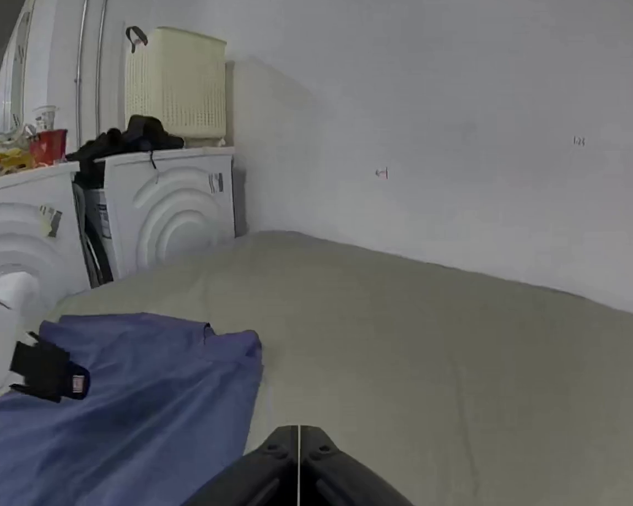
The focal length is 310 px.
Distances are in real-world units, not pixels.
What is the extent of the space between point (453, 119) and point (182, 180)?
93.2cm

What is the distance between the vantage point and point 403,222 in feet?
3.508

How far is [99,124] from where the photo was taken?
1401mm

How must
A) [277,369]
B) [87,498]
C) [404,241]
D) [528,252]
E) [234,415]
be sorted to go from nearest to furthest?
[87,498] → [234,415] → [277,369] → [528,252] → [404,241]

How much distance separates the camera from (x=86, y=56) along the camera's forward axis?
121.1cm

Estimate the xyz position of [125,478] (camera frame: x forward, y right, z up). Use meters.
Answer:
(0.223, -0.197, -0.226)

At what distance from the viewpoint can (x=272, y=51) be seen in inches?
45.59

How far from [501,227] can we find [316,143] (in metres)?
0.726

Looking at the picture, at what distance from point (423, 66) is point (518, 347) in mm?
892

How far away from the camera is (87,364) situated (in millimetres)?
392

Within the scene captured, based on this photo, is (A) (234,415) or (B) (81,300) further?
(B) (81,300)

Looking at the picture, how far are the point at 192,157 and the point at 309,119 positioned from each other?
1.519ft

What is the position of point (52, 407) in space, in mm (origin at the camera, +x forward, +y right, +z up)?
(286, -361, -199)

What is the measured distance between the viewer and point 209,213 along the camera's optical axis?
3.826 ft

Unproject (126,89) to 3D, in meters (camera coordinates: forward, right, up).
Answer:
(1.014, -0.746, 0.687)

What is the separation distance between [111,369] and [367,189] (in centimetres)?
96.8

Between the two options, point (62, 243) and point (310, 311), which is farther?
point (62, 243)

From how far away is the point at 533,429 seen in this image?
293 millimetres

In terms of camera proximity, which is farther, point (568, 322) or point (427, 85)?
point (427, 85)

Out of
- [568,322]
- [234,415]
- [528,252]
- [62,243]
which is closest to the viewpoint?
[234,415]

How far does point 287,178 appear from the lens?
1273 millimetres

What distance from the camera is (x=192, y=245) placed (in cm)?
111.7

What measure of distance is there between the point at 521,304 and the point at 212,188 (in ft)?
3.628
